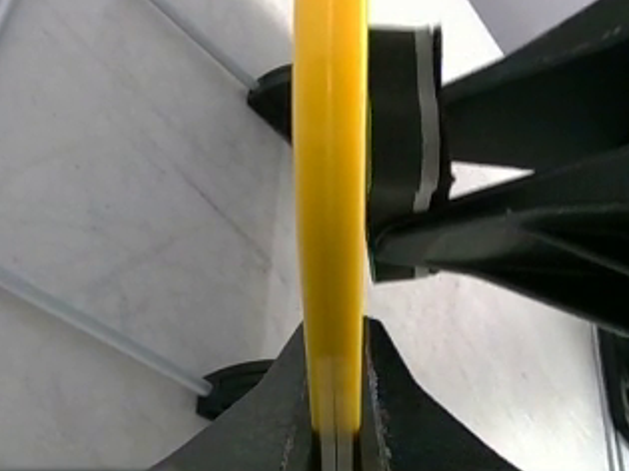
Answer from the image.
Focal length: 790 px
Could you figure out which of the surface at <462, 48> and the surface at <268, 306> is farther away?
=> the surface at <462, 48>
Could you figure out which of the surface at <248, 454> and the surface at <94, 68> is farther away?
=> the surface at <94, 68>
Could you figure out which of the surface at <44, 218> and the surface at <320, 8> is farther away?
=> the surface at <44, 218>
Please compute the straight-line distance between the surface at <44, 218> and the surface at <320, 8>.
=> 7.1 in
Depth estimate for the surface at <130, 274>, please.
=> 9.8 in
